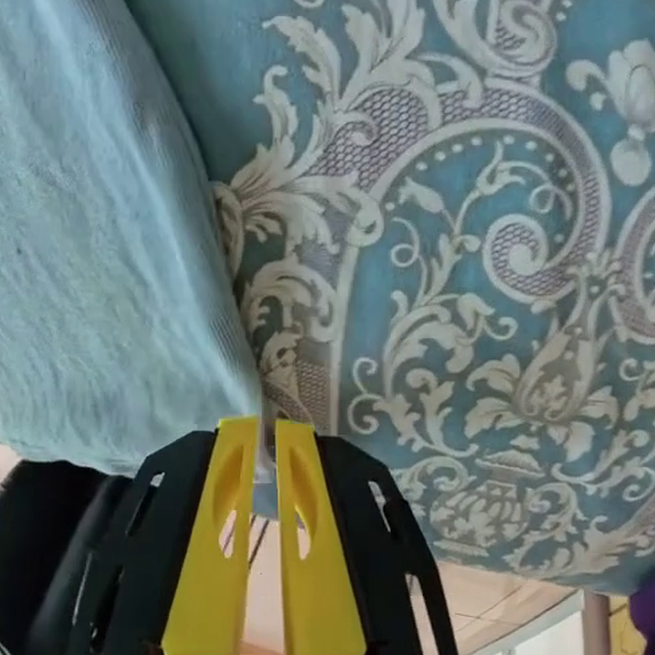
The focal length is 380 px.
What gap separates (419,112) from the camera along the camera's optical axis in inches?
6.23

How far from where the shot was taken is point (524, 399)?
0.687 ft

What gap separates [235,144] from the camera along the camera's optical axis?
179 mm

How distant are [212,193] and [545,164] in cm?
15.7

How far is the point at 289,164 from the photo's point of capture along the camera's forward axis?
0.591 ft

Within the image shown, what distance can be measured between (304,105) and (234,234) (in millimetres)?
75

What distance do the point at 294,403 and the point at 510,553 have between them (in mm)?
233

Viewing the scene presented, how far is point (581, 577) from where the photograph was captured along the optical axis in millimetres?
267

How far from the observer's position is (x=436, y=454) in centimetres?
24.0

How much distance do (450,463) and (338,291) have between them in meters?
0.139

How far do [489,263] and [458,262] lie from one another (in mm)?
15

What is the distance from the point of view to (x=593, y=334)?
184mm

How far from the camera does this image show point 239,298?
0.219 meters

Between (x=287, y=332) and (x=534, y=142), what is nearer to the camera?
(x=534, y=142)

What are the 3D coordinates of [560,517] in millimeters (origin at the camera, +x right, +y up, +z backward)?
(190, -133, -243)

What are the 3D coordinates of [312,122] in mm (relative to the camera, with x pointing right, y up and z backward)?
(-4, 96, -169)

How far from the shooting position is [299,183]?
0.183m

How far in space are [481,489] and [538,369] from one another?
4.04 inches

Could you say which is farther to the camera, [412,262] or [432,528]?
[432,528]

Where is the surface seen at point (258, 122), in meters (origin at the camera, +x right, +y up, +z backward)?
(-0.029, 0.100, -0.172)
